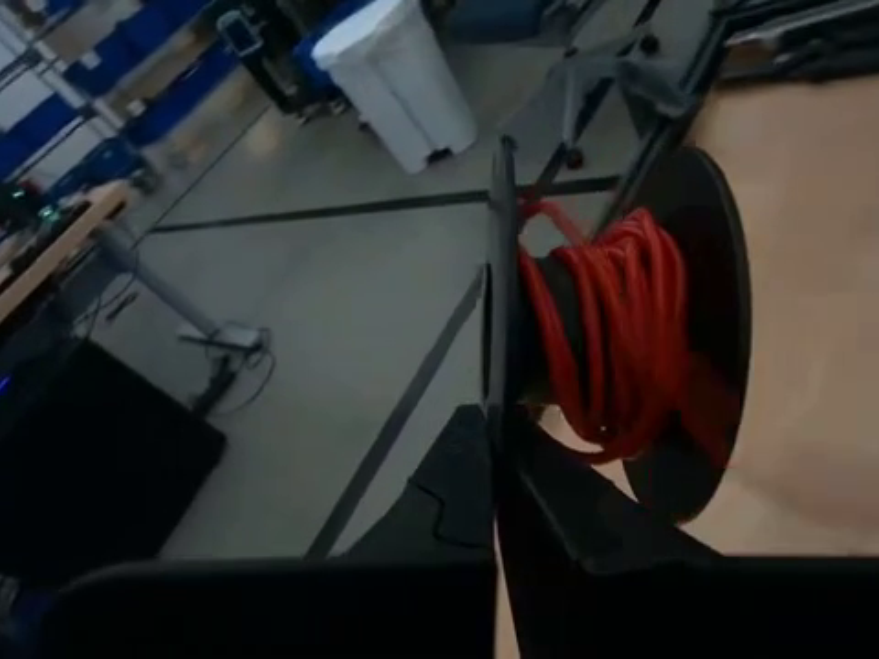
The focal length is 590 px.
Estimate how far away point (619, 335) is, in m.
0.108
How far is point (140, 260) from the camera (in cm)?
225.9
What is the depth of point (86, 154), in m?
4.515
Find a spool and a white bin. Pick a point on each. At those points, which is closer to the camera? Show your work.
Spool: pixel (685, 193), depth ≈ 11.8 cm
White bin: pixel (379, 55), depth ≈ 216.3 cm
Comparison: 11.8 < 216.3
Closer: spool
